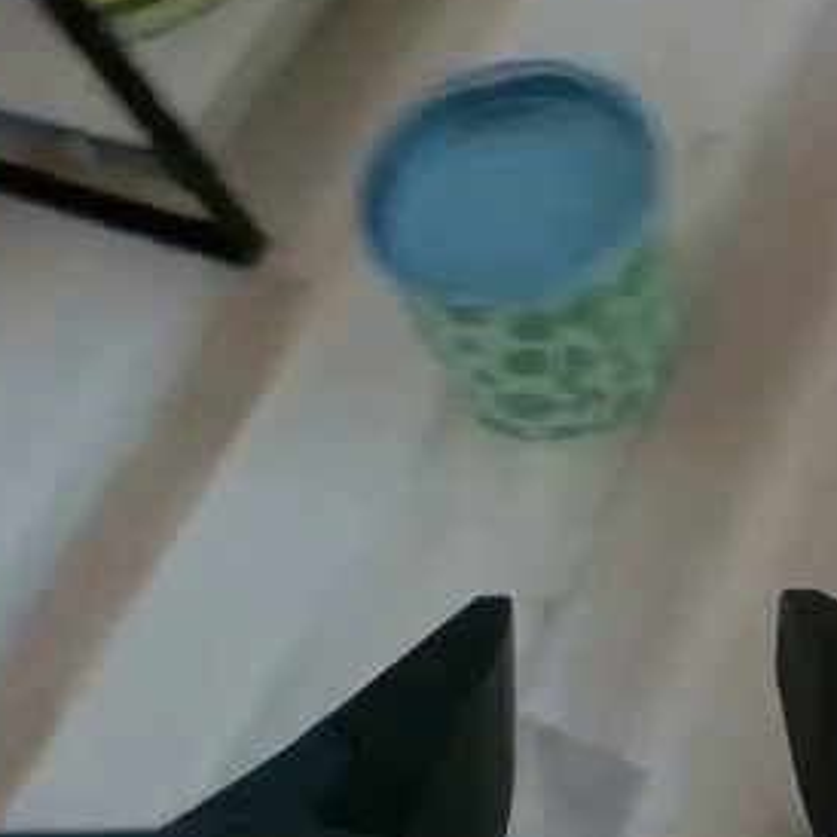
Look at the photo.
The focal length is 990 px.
Question: Roughly how long would you say the green-dotted can located at (514, 175) is in m? A rough figure will do.
Answer: 0.08

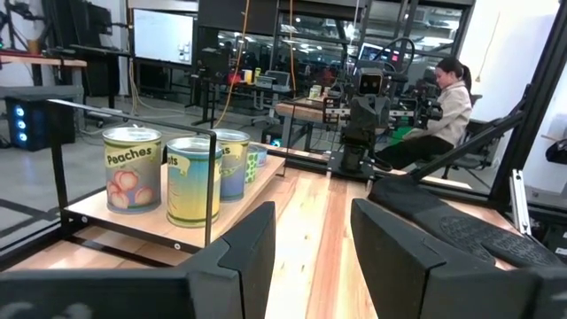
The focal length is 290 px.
Question: Roughly how long would you say the can located at (133, 143) is in m? A rough figure will do.
Answer: 0.11

